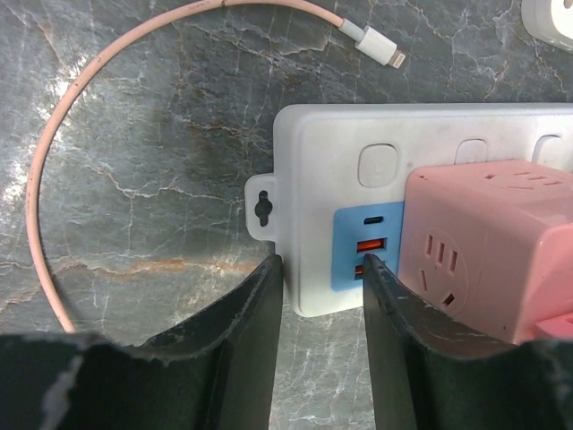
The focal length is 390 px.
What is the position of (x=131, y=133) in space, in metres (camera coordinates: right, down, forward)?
(-0.052, -0.028, 0.137)

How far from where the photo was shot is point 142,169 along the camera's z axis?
0.468ft

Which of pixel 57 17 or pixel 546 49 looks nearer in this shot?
pixel 57 17

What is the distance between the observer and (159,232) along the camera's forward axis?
0.499 ft

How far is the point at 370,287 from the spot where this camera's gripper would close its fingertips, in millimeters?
32

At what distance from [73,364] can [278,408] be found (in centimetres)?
18.9

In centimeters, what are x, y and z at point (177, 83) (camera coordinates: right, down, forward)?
(-3.7, -4.5, 13.6)

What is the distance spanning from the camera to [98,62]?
0.126m

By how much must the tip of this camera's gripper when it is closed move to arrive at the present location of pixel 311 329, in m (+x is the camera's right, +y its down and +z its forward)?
(-0.001, 0.037, 0.041)

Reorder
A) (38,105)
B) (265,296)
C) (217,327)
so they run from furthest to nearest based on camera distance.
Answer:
(38,105) → (265,296) → (217,327)

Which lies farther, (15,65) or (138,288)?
(138,288)

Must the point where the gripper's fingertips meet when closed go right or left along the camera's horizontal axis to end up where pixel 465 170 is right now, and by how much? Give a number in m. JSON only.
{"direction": "right", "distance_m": 0.051}

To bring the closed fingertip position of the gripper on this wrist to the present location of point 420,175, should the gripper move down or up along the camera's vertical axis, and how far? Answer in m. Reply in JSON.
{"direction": "up", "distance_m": 0.033}

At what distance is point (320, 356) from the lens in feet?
0.647

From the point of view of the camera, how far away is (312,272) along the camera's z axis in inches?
5.53

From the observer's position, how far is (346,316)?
193mm

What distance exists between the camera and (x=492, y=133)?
5.59 inches

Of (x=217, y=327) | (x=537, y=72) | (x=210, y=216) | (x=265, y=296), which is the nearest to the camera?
(x=217, y=327)

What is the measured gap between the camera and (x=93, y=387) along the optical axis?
35mm

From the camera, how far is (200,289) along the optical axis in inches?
6.49

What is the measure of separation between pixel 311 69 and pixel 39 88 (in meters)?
0.089

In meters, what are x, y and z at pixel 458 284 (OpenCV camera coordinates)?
(0.055, 0.022, 0.118)

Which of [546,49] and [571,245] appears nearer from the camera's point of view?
[571,245]

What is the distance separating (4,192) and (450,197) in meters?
0.143

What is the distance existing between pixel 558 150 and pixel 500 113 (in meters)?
0.038

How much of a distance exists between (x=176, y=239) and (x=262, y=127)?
0.054 metres

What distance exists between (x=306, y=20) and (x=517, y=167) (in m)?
0.096
